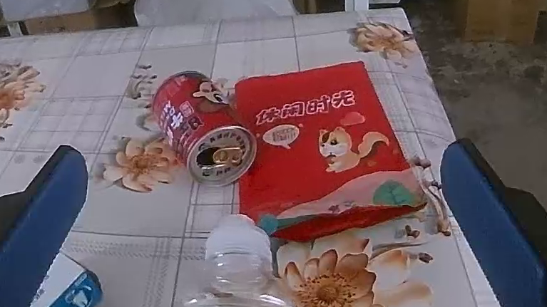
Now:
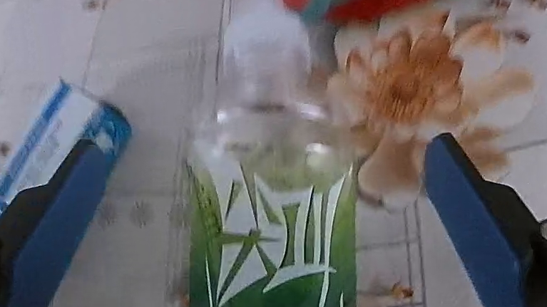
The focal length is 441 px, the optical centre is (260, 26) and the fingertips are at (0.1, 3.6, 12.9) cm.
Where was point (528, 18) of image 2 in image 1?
[433, 244]
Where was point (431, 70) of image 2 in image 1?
[350, 280]
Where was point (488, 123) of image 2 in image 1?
out of view
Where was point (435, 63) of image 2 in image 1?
[354, 275]
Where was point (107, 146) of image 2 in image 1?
[82, 303]
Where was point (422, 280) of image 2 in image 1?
out of view
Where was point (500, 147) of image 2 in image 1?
out of view
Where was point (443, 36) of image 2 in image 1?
[363, 255]
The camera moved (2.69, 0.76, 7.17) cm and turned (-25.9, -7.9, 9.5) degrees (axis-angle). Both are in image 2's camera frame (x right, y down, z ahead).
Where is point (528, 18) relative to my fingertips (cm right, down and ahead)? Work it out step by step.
Same point in image 1: (433, 244)
Lens distortion: too large to triangulate
Estimated depth ~ 20.4 cm
Right of the camera ~ 14.4 cm
Down from the camera ~ -0.4 cm
Offset = (right, down, depth) - fingertips = (14.4, -0.4, 20.4) - (0.1, 3.6, 12.9) = (14.3, -4.0, 7.5) cm
Would the fingertips close on that exact spot? no
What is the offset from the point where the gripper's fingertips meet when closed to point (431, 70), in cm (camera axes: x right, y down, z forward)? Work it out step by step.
Same point in image 1: (350, 280)
Lens distortion: too large to triangulate
Estimated depth ~ 20.6 cm
Right of the camera ~ 8.5 cm
Down from the camera ~ 2.2 cm
Offset = (right, down, depth) - fingertips = (8.5, 2.2, 20.6) - (0.1, 3.6, 12.9) = (8.4, -1.4, 7.7) cm
Would the fingertips close on that exact spot? no
